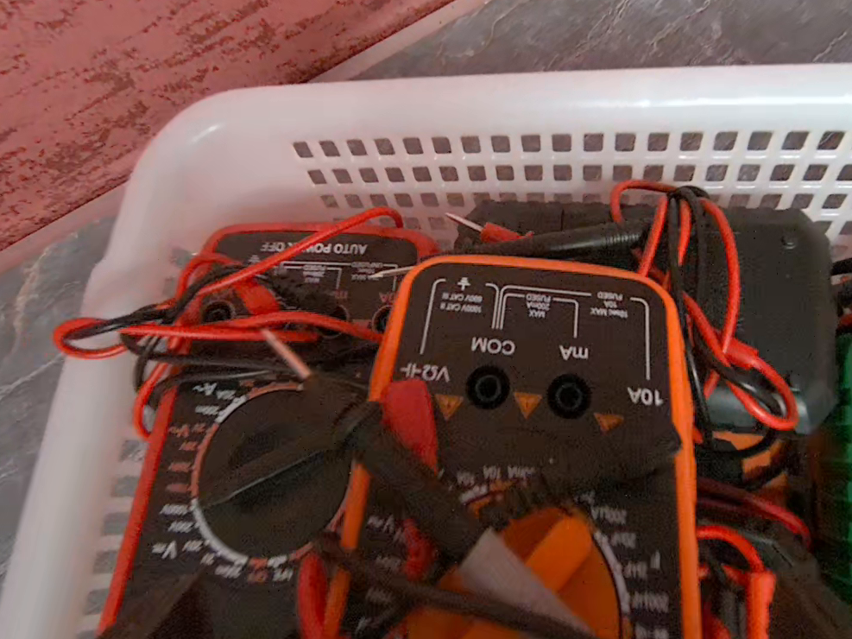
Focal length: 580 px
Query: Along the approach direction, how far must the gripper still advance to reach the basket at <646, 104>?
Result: 12 centimeters
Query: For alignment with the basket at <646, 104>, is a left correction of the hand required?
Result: no
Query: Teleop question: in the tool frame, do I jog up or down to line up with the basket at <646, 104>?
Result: up
